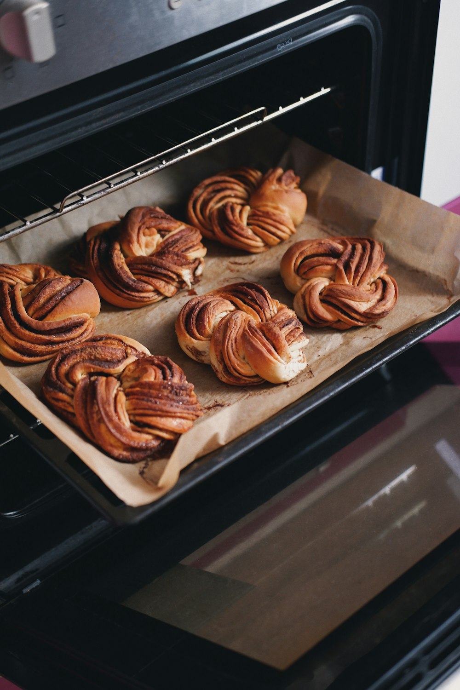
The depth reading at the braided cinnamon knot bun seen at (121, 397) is 33 in.
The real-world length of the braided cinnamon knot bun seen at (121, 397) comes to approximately 5 in.
